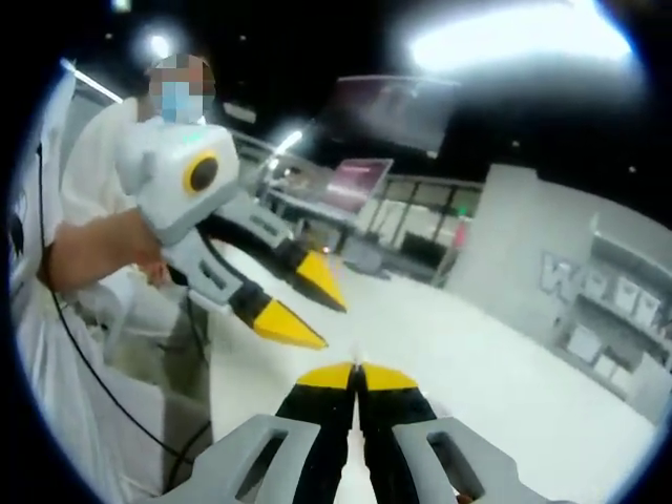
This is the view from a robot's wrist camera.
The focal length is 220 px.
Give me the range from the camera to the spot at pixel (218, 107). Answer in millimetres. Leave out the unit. 3156
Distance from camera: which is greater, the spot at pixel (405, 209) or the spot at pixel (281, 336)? spot at pixel (405, 209)
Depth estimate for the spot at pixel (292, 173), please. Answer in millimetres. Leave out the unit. 4401
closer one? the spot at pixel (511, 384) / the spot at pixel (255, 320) spot at pixel (255, 320)
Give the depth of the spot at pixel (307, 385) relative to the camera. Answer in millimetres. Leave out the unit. 82
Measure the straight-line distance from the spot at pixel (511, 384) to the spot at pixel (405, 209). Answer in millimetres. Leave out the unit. 4423
